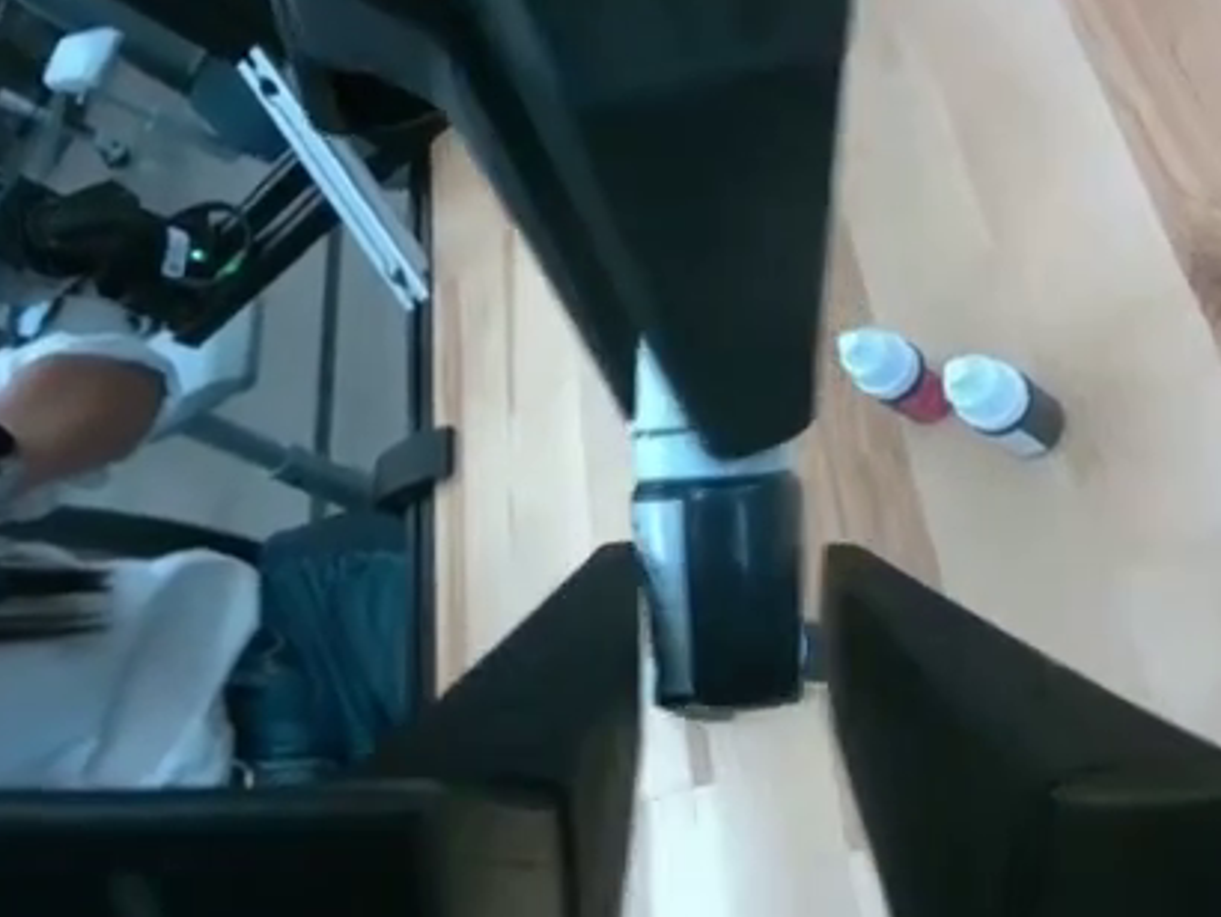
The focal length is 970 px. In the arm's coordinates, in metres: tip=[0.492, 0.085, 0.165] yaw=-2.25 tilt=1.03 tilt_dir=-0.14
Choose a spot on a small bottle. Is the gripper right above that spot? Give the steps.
Small bottle: at (1005, 406)
Spot straight below the gripper: (1168, 746)
Error right in the picture: about -0.011 m
Error up in the picture: about 0.080 m
Picture right, in the arm's axes = (cos(yaw), sin(yaw)) = (cos(-2.25), sin(-2.25)) = (-0.628, -0.778)
Picture up, in the arm's axes = (-sin(yaw), cos(yaw)) = (0.778, -0.628)
Move = error right * picture right + error up * picture up = -0.011 * (-0.628, -0.778) + 0.080 * (0.778, -0.628) = (0.069, -0.042) m
Goal = tip + move = (0.492, 0.085) + (0.069, -0.042) = (0.561, 0.043) m
Distance to move = sqrt(0.069^2 + (-0.042)^2) = 0.081 m
Lined up (within 0.02 m)? 0.081 >= 0.02, so no
